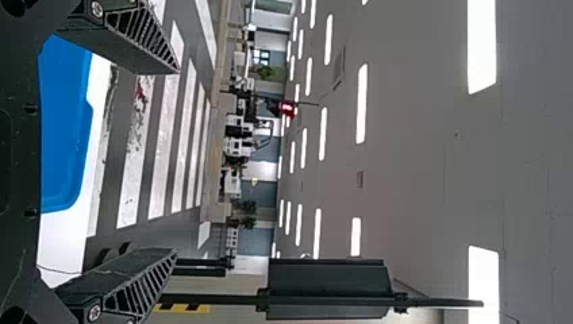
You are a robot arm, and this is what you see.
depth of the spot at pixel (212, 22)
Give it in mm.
~5789mm
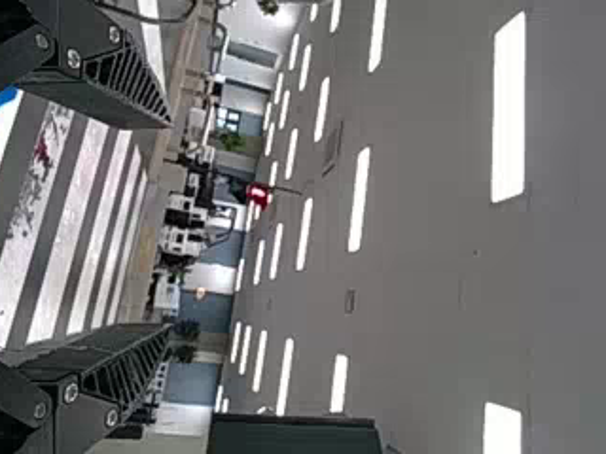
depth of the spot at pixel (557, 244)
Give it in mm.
~2013mm
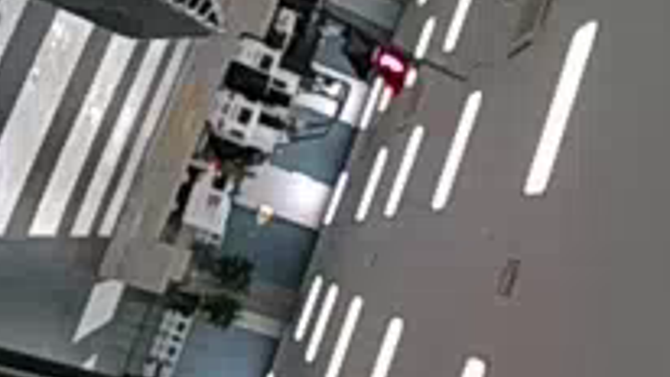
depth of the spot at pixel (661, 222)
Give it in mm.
~2922mm
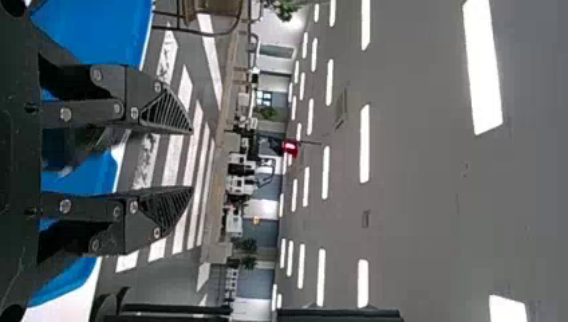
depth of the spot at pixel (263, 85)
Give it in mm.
~12303mm
